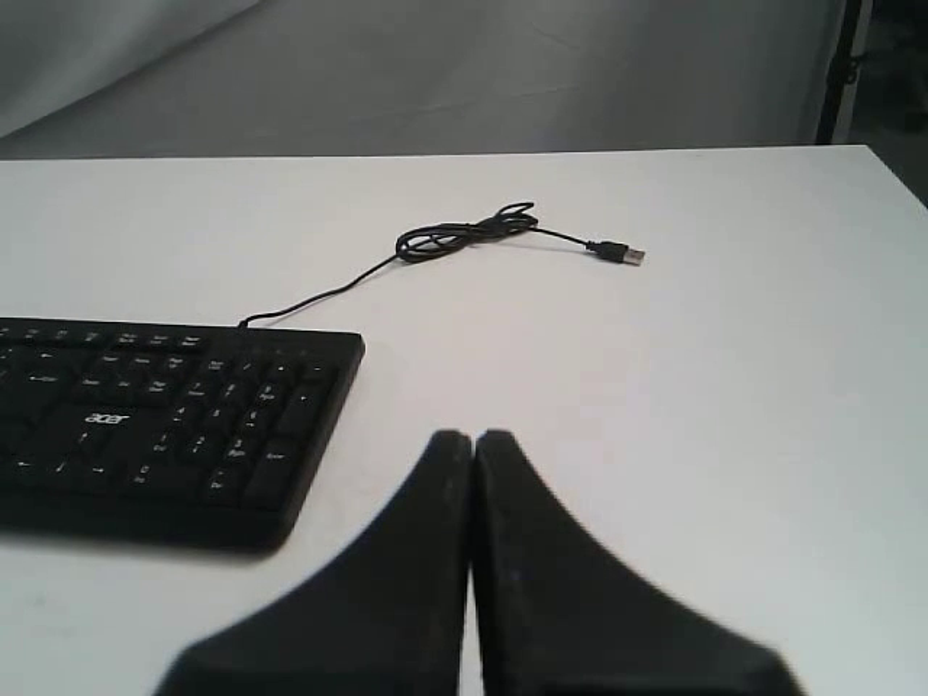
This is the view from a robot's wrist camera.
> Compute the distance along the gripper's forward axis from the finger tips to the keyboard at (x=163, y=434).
about 0.189 m
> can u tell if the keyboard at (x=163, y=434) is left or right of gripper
left
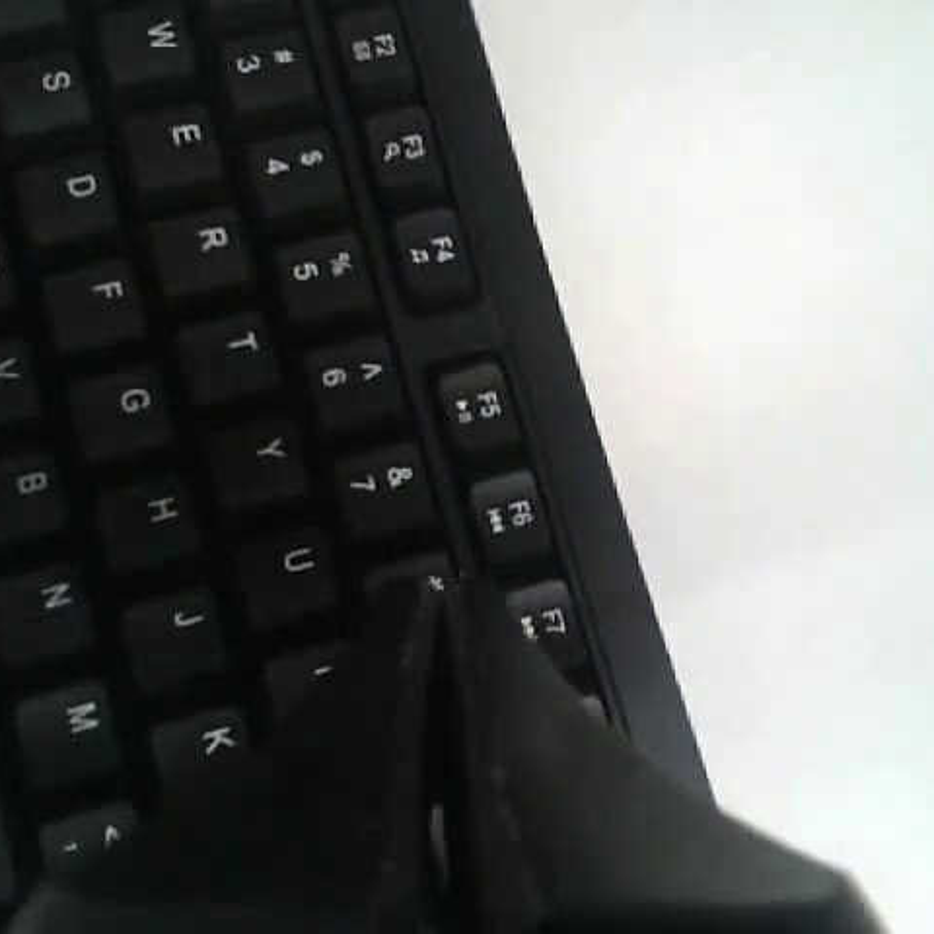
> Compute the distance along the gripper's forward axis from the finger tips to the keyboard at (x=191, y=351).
about 0.051 m
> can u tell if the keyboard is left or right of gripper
left
